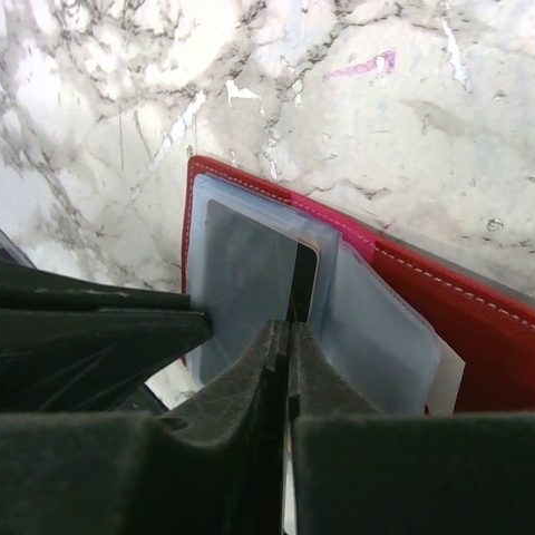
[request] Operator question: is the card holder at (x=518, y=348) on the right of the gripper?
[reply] yep
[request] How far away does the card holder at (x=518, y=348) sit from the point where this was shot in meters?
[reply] around 0.116 m
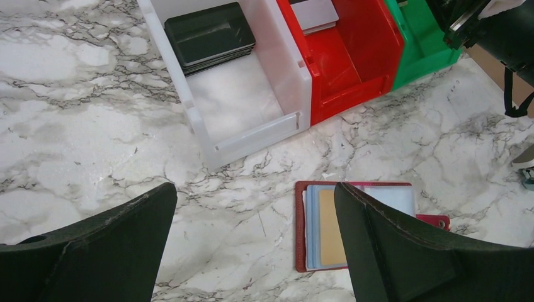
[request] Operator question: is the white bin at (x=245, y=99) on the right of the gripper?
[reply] nope
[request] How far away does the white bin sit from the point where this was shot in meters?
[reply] around 0.321 m
